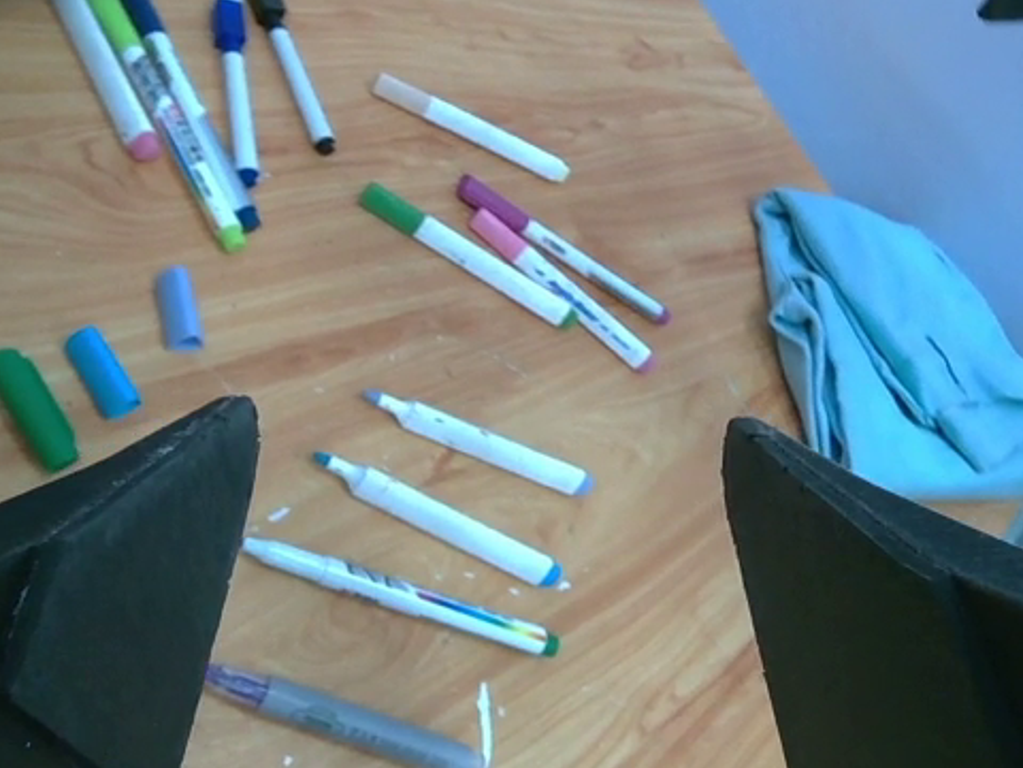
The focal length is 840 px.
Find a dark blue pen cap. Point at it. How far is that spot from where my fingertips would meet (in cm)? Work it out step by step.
Where the fingertips would meet: at (486, 427), depth: about 14.9 cm
Dark blue pen cap: at (116, 395), depth: about 27.3 cm
Forward = object depth - fingertip depth = 27.3 - 14.9 = 12.4 cm
Right of the fingertips: about -12.2 cm
Down from the fingertips: about 0.5 cm
Distance = sqrt(forward^2 + right^2 + down^2) = sqrt(12.4^2 + (-12.2)^2 + 0.5^2) = 17.4 cm
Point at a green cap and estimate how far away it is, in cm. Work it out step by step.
Pixel: (388, 208)
Edge pixels: (363, 191), (419, 226)
Size in pixels = sqrt((419 - 363)^2 + (226 - 191)^2) = 66 px
Actual size: about 3.0 cm
Depth = focal length * actual size / size in pixels = 840 * 3.0 / 66 = 38.2 cm
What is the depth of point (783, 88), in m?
0.782
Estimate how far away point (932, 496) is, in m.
0.519
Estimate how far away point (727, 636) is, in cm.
38.5
